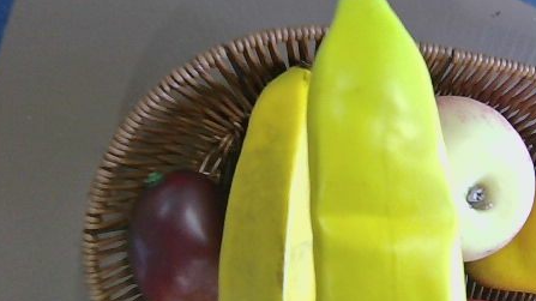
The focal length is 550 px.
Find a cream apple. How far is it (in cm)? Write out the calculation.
Pixel: (489, 164)
Edge pixels: (479, 102), (504, 245)
Size in pixels = √((504 - 479)² + (245 - 102)²) = 145 px
Real size ≈ 6.8 cm
Distance from the camera = focal length · real size / size in pixels = 550 · 6.8 / 145 = 25.8 cm
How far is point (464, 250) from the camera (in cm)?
25.9
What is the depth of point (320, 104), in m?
0.12
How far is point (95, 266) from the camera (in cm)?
27.6
